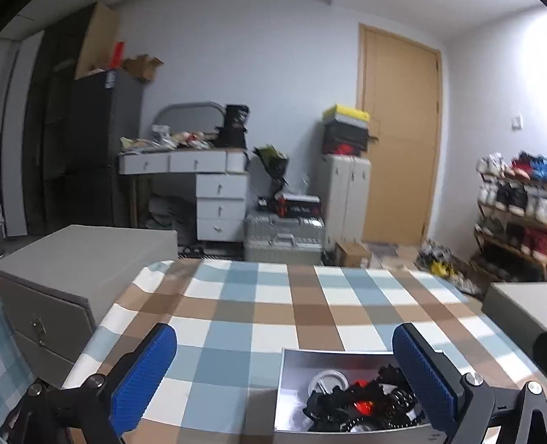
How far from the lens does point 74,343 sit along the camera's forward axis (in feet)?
1.025

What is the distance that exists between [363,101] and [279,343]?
2232 mm

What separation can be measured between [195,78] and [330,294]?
2.161m

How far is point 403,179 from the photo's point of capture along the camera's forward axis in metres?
2.167

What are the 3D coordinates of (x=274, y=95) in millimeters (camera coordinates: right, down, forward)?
(-4, -1071, 1969)

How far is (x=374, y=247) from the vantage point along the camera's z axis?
2.161 metres

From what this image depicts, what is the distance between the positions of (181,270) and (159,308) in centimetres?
13.8

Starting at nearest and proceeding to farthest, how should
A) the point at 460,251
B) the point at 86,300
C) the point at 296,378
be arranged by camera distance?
the point at 296,378
the point at 86,300
the point at 460,251

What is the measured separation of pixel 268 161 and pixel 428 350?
6.181ft

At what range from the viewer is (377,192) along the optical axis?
2202mm

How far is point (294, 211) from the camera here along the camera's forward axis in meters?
1.506

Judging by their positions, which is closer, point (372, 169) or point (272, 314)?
point (272, 314)

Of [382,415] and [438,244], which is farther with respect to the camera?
[438,244]

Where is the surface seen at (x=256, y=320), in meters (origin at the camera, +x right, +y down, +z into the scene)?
(-0.027, 0.149, 0.368)

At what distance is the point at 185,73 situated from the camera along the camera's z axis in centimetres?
188.9

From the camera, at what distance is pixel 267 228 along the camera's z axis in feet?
4.936

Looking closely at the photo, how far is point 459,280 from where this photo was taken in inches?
50.65

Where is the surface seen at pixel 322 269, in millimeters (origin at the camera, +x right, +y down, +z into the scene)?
(113, 109, 573)

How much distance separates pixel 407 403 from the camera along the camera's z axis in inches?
6.57

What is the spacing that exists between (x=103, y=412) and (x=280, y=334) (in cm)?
32.0

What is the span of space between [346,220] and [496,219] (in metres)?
1.090

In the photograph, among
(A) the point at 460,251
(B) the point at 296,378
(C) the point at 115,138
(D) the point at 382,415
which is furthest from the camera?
(A) the point at 460,251

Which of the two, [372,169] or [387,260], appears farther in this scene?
[372,169]
